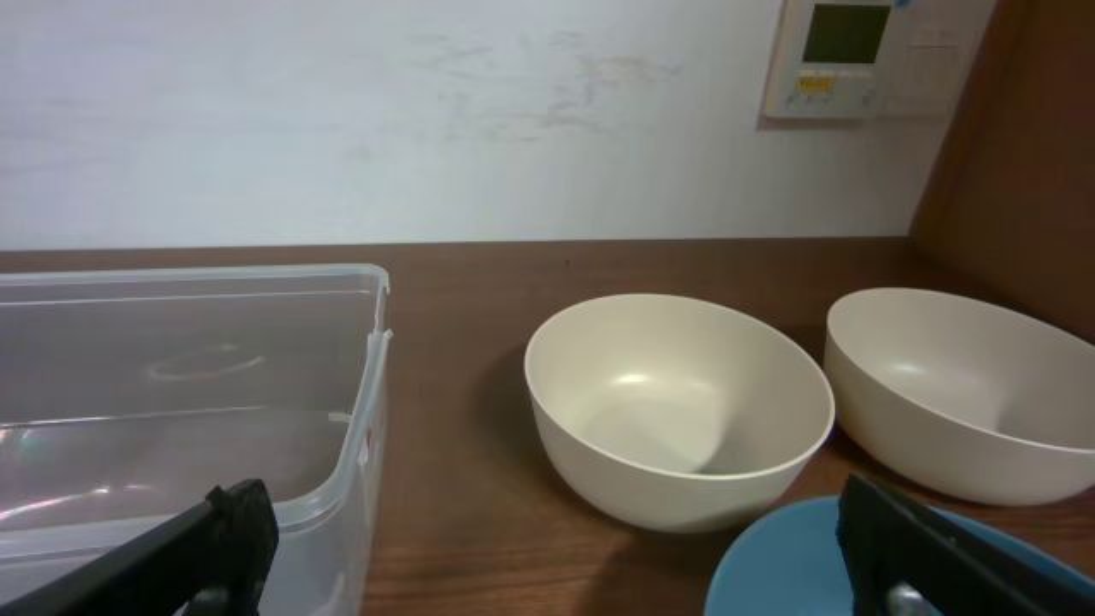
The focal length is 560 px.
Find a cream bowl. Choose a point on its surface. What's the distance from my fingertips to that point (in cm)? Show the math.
Where the fingertips would meet: pixel (541, 510), depth ≈ 9.5 cm
Cream bowl: pixel (681, 396), depth ≈ 38.7 cm
Forward = object depth - fingertip depth = 38.7 - 9.5 = 29.2 cm
Right of the fingertips ≈ 9.7 cm
Down from the fingertips ≈ 2.8 cm
Straight-line distance = √(forward² + right² + down²) = √(29.2² + 9.7² + 2.8²) = 30.9 cm
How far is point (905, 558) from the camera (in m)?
0.077
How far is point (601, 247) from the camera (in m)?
0.625
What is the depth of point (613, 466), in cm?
24.9
